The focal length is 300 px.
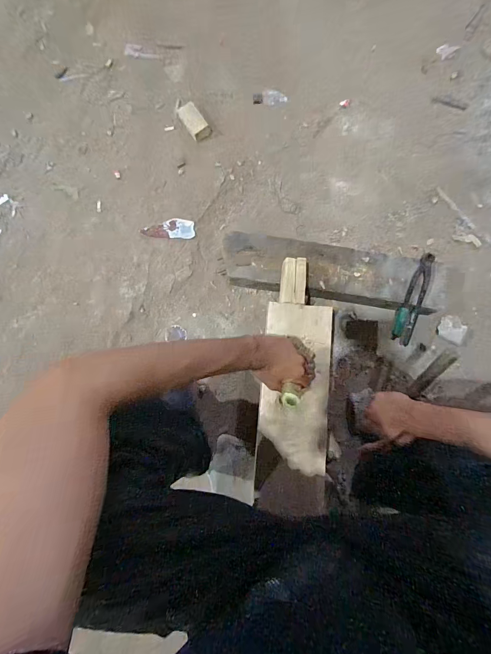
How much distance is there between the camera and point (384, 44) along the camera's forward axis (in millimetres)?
895

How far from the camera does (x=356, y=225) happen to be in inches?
31.63

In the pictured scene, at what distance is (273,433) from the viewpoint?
0.61m

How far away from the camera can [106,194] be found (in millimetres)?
805

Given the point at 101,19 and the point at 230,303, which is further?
the point at 101,19

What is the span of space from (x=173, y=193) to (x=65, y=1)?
0.71m

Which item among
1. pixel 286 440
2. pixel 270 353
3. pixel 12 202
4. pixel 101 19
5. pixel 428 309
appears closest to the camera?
pixel 270 353

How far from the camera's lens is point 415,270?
2.291 ft

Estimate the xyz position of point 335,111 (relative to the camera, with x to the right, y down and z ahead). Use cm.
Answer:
(25.5, -61.1, 84.6)

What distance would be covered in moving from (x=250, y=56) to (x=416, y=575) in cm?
125.9

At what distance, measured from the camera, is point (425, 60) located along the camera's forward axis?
0.87m

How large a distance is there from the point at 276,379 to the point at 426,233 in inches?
24.55

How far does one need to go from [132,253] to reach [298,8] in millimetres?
920

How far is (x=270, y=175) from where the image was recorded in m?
0.82

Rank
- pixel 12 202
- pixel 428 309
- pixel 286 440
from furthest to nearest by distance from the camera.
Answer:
pixel 12 202, pixel 428 309, pixel 286 440

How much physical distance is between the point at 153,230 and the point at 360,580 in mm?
820

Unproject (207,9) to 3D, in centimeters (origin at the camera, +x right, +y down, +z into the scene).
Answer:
(-11.7, -97.4, 90.8)

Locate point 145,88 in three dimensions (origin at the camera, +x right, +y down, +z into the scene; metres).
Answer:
(-0.290, -0.691, 0.858)

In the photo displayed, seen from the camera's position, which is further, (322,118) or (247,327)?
(322,118)

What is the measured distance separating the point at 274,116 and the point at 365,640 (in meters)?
1.11

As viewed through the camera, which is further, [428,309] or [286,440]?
[428,309]

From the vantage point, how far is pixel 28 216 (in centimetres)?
79.9

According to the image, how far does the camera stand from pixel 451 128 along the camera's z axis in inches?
33.07
